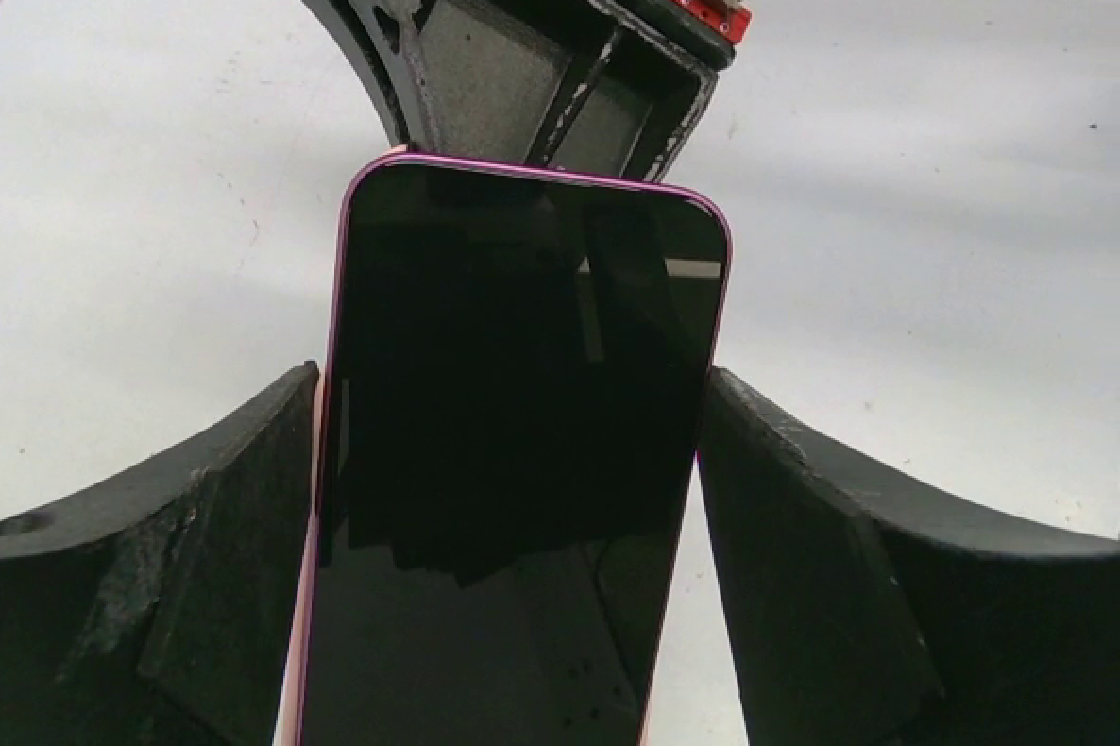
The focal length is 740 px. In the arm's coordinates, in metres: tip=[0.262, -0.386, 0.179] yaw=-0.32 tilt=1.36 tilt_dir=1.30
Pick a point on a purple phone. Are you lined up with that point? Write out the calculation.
Purple phone: pixel (526, 320)
Where the gripper would land if it went straight down: (512, 386)
Offset right in the picture: about 0.008 m
Offset up in the picture: about 0.004 m
Picture right, in the arm's axes = (cos(yaw), sin(yaw)) = (cos(-0.32), sin(-0.32)) = (0.949, -0.315)
Picture up, in the arm's axes = (-sin(yaw), cos(yaw)) = (0.315, 0.949)
Move = offset right * picture right + offset up * picture up = 0.008 * (0.949, -0.315) + 0.004 * (0.315, 0.949) = (0.009, 0.001) m
Target = tip + move = (0.262, -0.386) + (0.009, 0.001) = (0.271, -0.385) m
Distance to move = sqrt(0.009^2 + 0.001^2) = 0.009 m
Lined up (within 0.02 m)? 0.009 < 0.02, so yes
